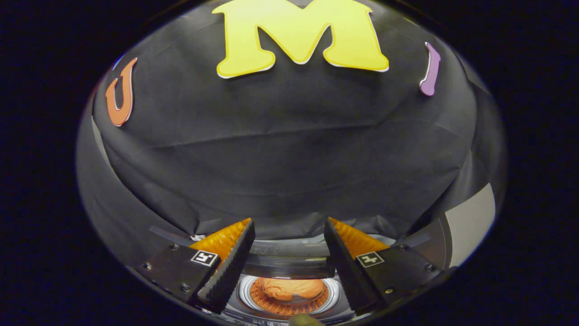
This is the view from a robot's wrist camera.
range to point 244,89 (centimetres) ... 26.5
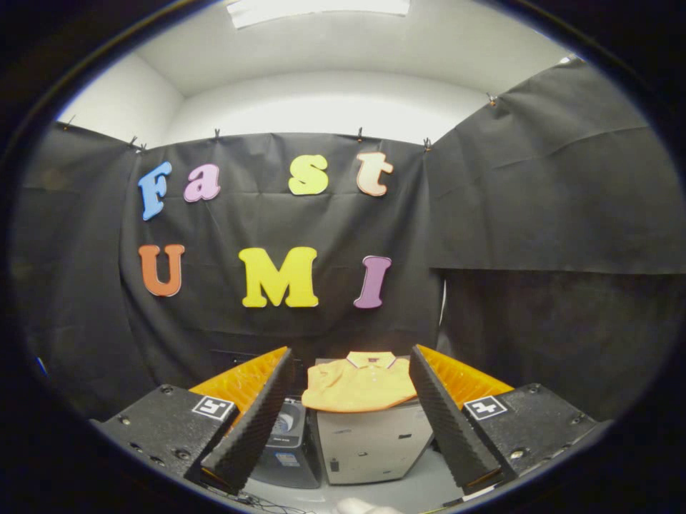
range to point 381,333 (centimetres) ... 110.8
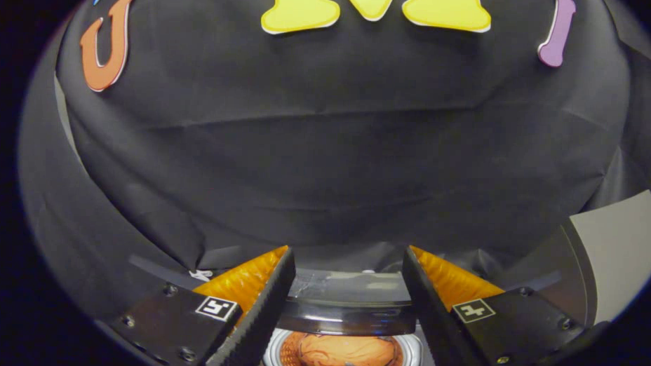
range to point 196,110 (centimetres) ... 39.1
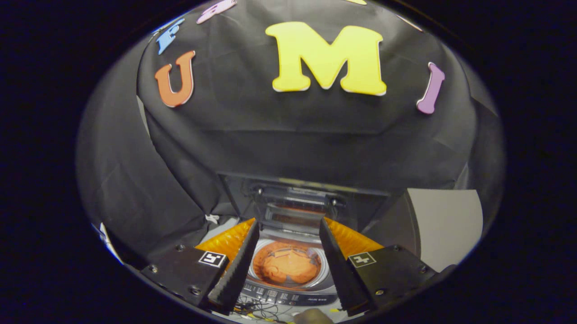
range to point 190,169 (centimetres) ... 76.5
